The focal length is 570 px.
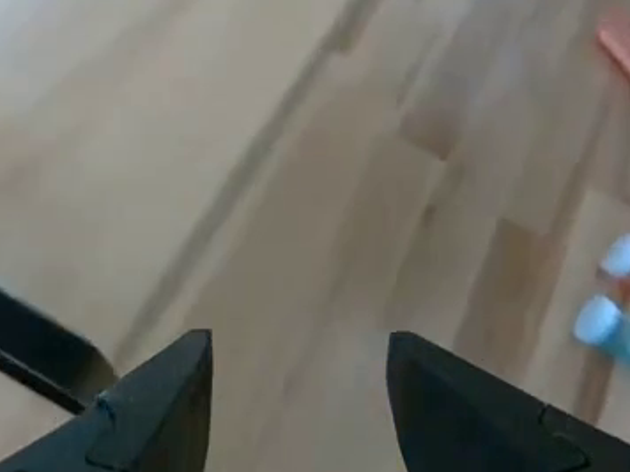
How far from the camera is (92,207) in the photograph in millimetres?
164

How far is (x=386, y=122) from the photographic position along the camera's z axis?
0.381 meters

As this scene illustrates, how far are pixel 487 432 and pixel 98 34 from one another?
0.179 m

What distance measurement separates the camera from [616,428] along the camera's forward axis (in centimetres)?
31.7

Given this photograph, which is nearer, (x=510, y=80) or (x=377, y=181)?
(x=377, y=181)

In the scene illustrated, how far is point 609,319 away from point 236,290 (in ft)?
0.663

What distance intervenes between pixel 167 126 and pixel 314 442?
18.1 cm

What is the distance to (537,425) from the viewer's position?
0.071 m

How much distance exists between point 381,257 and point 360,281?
0.068ft

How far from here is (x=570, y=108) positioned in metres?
0.412

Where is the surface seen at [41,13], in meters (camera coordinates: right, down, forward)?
(-0.094, -0.077, 0.192)

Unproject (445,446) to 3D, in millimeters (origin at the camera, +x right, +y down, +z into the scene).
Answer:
(19, 30, 83)

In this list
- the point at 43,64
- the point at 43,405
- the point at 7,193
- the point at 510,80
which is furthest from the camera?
the point at 510,80

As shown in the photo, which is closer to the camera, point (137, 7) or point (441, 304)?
point (137, 7)

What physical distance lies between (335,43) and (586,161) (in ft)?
0.604

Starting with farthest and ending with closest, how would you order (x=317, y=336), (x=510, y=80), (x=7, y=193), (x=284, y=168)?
(x=510, y=80) > (x=284, y=168) > (x=317, y=336) > (x=7, y=193)

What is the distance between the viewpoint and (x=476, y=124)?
393mm

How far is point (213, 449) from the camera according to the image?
27.6 cm

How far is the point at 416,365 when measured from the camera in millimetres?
92

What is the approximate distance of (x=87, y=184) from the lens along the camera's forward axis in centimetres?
16.7

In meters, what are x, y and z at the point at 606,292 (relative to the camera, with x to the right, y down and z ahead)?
(0.170, 0.034, 0.352)

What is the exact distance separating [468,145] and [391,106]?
0.055 meters
